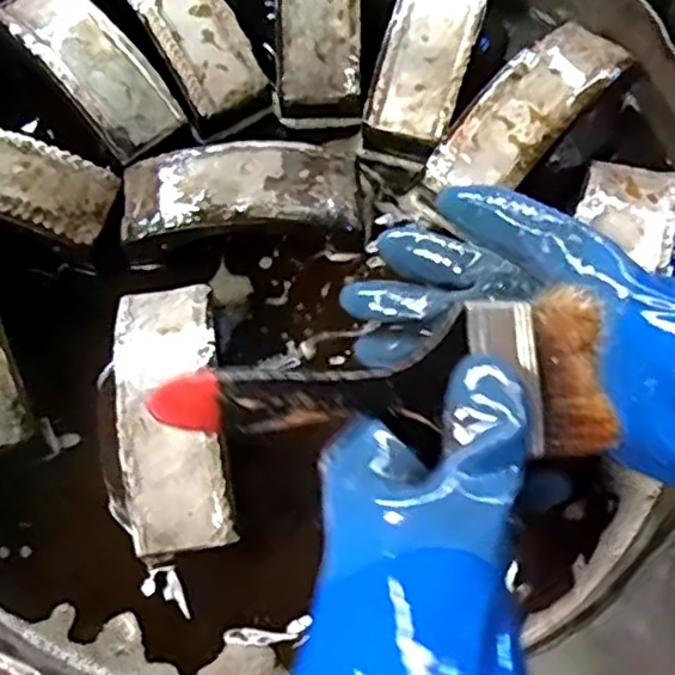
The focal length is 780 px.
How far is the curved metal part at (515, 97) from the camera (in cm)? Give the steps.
Opposite edges: (589, 31), (435, 193)
True size ≈ 14.8 cm
Size in pixels = √((589 - 435)² + (193 - 31)²) = 224 px
Distance from the camera = focal length × true size / size in pixels = 780 × 14.8 / 224 = 51.5 cm
